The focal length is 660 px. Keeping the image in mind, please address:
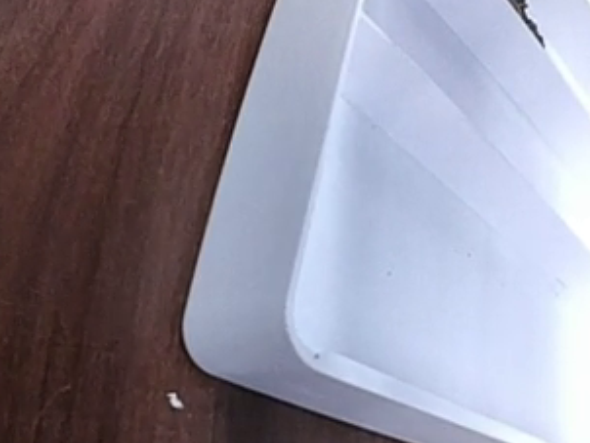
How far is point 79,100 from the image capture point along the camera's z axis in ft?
0.52

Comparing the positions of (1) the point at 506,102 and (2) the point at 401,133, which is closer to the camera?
(2) the point at 401,133

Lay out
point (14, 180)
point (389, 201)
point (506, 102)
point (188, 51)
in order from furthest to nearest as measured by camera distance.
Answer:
point (506, 102) → point (389, 201) → point (188, 51) → point (14, 180)

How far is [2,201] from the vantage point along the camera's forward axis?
14.0cm

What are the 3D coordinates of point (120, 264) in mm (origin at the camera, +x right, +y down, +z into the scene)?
(-43, 10, 158)

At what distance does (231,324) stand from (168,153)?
0.172 feet

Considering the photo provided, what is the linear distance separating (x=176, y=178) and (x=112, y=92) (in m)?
0.03

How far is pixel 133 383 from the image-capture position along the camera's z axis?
0.15 meters

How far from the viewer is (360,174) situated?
0.733ft

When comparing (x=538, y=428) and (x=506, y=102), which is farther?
(x=506, y=102)

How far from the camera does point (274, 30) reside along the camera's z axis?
7.95 inches

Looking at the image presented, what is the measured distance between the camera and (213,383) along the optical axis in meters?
0.17

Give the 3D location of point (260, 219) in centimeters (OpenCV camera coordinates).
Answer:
(-0.8, 0.0, 15.8)

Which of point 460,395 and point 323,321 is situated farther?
point 460,395

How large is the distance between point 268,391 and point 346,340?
0.128 feet

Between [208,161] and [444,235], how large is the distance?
0.11 meters

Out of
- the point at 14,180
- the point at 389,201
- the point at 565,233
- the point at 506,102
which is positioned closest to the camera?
the point at 14,180

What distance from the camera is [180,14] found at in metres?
0.18

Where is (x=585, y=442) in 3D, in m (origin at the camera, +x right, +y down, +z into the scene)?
(0.154, 0.118, 0.317)

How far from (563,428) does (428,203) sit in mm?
146

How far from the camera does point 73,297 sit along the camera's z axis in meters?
0.15

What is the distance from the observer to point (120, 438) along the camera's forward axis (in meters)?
0.15

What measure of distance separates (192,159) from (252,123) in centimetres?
1.9
